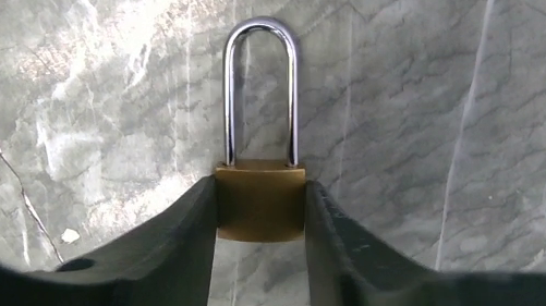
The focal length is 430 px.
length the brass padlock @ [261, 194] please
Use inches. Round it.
About 3 in.
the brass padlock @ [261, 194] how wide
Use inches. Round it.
About 1 in.
